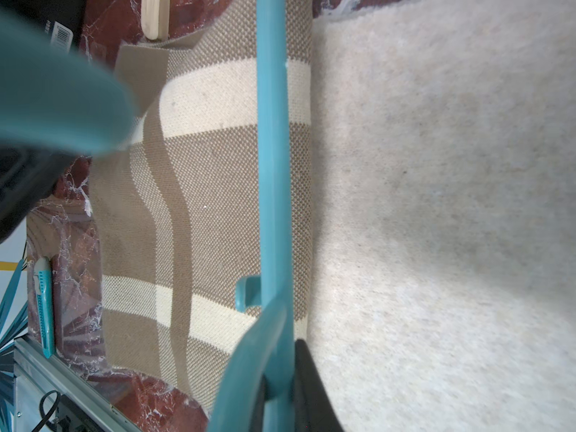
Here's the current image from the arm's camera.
How much distance separates the camera from the spot at pixel (140, 213) in mm? No need to be exact.
202 millimetres.
Estimate depth: the spot at pixel (495, 406). I need it in mm. No need to be exact.
133 millimetres.
How far is the spot at pixel (148, 172) from me, looking through this camera in mm? No need to be exact.
181 millimetres.
For this image, determine the depth of the spot at pixel (343, 333). I need it in mm. No need to be exact.
165 millimetres.
Camera distance of the spot at pixel (412, 288) in mm? No need to be exact.
145 millimetres.
What's the z-distance of the spot at pixel (175, 139) from the camera in mm? No need to be exact.
156 millimetres.
